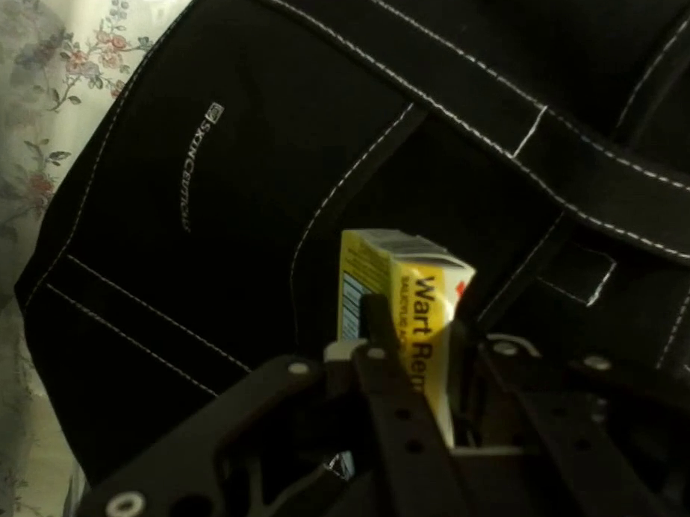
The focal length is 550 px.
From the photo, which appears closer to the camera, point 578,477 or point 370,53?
point 578,477

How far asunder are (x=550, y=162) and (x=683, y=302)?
0.087 m

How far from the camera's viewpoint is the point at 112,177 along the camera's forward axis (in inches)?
13.93

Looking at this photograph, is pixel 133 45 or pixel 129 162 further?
pixel 133 45

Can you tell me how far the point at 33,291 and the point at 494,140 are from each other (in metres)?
0.325

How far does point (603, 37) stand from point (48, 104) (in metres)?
0.365

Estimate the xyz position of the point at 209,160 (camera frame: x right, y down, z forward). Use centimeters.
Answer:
(-7.4, -5.4, 29.5)

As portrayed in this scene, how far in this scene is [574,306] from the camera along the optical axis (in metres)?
0.269

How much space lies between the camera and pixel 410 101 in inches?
10.05

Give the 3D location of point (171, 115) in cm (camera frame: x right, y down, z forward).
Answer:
(-10.0, -8.3, 31.2)

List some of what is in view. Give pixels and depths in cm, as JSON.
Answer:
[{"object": "packet", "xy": [423, 289], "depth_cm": 15.0}, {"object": "bag", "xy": [169, 289], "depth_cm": 34.6}]

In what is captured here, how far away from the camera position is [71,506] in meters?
0.485

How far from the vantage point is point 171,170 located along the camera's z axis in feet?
1.039

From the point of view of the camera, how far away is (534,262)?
268mm

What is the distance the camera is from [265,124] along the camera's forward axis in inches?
10.91

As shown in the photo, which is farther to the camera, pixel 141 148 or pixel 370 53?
pixel 141 148

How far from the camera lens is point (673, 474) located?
0.108 m

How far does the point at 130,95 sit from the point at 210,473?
315mm
